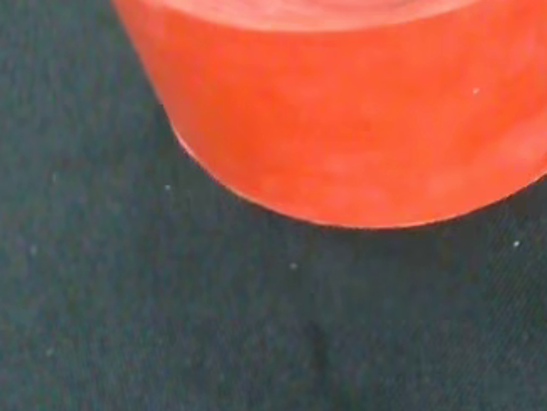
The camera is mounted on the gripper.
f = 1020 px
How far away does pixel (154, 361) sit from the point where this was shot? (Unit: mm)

172 mm

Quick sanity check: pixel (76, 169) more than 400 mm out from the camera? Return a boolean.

false

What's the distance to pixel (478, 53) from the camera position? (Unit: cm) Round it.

14 cm

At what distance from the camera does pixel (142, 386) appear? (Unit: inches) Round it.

7 in

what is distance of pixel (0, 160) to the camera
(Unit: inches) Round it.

8 in

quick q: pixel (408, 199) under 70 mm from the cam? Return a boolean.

false

